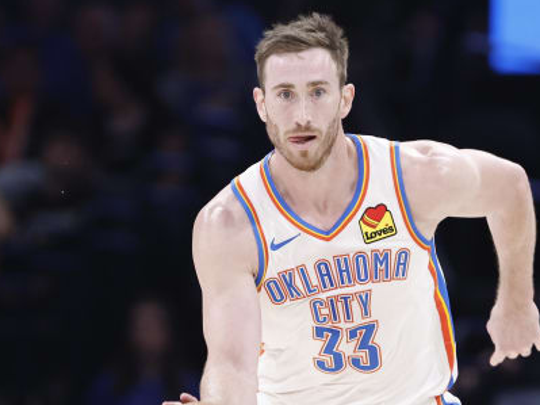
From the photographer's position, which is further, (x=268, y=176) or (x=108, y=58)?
(x=108, y=58)

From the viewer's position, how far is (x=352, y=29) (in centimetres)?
2235

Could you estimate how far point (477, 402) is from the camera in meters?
20.1

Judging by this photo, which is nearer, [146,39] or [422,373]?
[422,373]

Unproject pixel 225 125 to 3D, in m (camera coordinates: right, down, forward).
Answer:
(-0.32, -0.56, 21.72)

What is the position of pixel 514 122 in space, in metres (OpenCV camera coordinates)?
(1.93, -0.63, 23.61)

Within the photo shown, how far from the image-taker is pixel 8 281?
69.9 feet

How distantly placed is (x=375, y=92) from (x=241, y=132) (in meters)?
1.33

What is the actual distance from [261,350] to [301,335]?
31 centimetres

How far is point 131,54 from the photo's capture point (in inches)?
914

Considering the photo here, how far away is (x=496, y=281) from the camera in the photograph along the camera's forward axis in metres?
23.4

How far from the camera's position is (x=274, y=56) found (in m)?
9.89

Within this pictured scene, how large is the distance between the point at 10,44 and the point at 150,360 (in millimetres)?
4790

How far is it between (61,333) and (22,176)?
1.19m

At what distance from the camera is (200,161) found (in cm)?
2133

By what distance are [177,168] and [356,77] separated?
1.46 meters

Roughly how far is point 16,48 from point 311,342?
44.1 ft

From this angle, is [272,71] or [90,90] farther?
[90,90]

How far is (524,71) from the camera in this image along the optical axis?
2453 cm

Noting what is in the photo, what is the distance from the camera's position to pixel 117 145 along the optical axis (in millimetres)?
22281

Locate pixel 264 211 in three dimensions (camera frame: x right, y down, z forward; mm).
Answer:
(-18, 32, 10049)
